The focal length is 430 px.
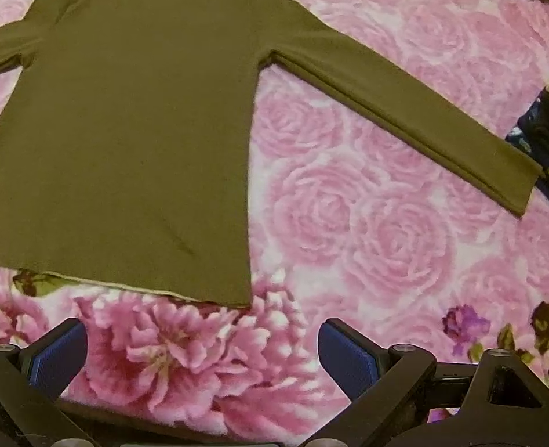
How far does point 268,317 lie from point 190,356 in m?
0.087

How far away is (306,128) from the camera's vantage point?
528mm

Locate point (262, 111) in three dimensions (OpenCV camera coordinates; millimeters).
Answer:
(-13, -140, 535)

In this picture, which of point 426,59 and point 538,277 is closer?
point 538,277

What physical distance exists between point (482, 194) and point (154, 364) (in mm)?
433

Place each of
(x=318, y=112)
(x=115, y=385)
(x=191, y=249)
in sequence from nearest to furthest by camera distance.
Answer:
(x=115, y=385), (x=191, y=249), (x=318, y=112)

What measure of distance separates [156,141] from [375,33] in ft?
1.244

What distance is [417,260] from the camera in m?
0.465

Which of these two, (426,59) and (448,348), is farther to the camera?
(426,59)

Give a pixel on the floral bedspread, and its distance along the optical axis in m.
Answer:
(363, 214), 0.483 m

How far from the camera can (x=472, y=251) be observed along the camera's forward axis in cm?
47.4

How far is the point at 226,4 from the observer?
23.94 inches

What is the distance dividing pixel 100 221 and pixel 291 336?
242 millimetres

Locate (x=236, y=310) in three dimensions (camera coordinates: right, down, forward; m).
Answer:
(-0.037, 0.088, 0.430)

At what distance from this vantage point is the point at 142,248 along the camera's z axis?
1.462ft

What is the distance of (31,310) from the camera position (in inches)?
16.08

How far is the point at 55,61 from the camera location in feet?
1.804

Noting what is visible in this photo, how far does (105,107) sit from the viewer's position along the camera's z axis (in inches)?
20.37
